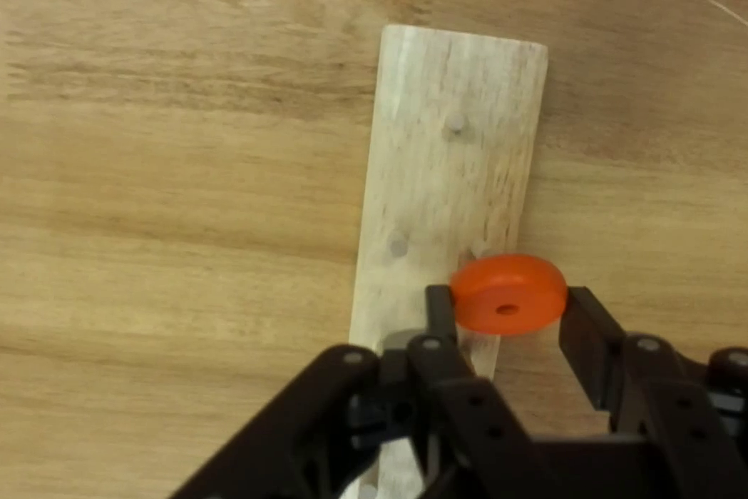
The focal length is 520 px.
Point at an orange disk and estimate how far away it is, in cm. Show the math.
Location: (509, 296)
Edge pixels: (455, 302), (567, 287)
Apparent size = sqrt((567 - 455)**2 + (302 - 287)**2) = 113 px
True size ~ 3.3 cm
Distance = focal length * true size / apparent size = 520 * 3.3 / 113 = 15.2 cm
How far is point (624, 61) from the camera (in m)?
0.18
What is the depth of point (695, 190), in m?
0.19
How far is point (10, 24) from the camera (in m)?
0.17
